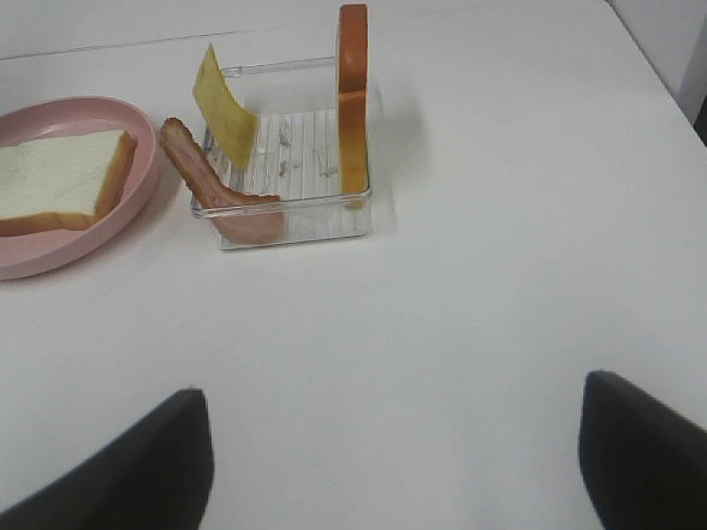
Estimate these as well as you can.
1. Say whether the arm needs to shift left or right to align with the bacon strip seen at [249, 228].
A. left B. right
A
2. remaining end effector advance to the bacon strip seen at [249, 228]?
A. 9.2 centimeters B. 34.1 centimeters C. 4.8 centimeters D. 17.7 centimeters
B
